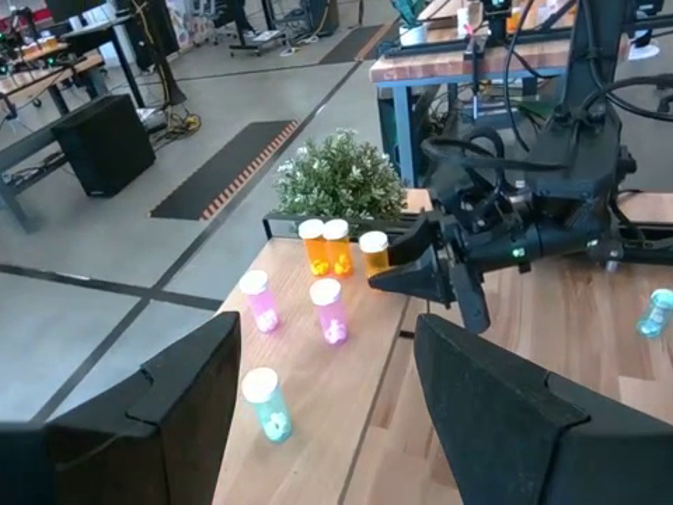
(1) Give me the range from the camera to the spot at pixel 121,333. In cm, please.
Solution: The spot at pixel 121,333 sits about 198.8 cm away.
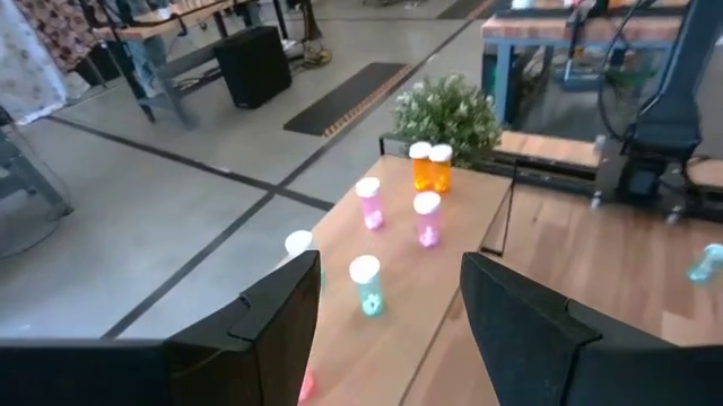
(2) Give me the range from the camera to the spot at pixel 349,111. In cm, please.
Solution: The spot at pixel 349,111 sits about 303.3 cm away.
